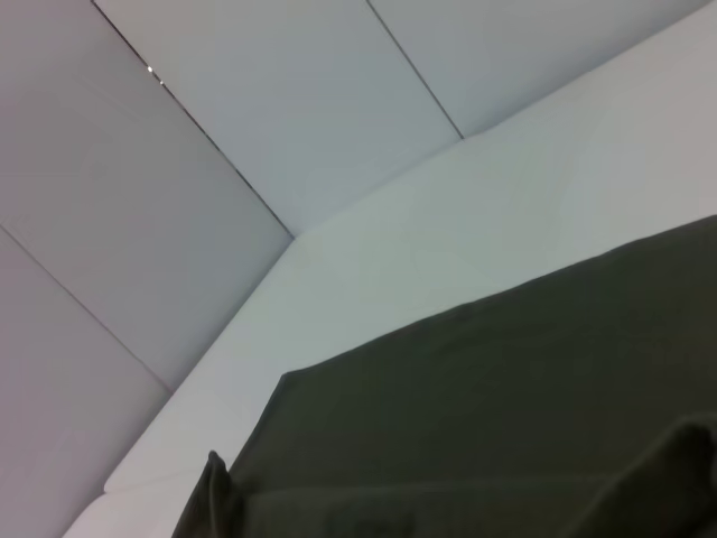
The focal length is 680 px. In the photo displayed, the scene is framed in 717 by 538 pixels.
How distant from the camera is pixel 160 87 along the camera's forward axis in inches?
46.50

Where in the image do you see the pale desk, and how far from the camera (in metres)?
[505,224], 0.678 metres

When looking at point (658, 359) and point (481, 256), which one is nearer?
point (658, 359)

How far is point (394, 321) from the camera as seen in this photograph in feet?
2.205

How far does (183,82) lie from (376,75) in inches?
14.29

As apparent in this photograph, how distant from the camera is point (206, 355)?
1.060 m

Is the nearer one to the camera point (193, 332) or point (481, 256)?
point (481, 256)

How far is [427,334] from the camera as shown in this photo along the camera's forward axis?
0.594m

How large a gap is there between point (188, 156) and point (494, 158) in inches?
22.37

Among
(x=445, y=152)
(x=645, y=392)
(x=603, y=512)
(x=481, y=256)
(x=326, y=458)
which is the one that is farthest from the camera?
(x=445, y=152)

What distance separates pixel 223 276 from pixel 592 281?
78.7 cm

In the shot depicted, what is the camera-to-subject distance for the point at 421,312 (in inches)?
25.50

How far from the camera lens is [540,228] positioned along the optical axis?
61.9 centimetres

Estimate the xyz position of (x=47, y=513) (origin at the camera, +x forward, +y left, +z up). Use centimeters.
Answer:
(84.3, 39.1, -29.9)

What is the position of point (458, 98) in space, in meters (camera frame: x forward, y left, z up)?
(0.994, -0.137, 0.252)

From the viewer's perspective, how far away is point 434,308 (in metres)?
0.633

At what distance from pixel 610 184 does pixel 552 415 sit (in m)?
0.273

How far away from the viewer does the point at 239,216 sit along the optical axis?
48.40 inches
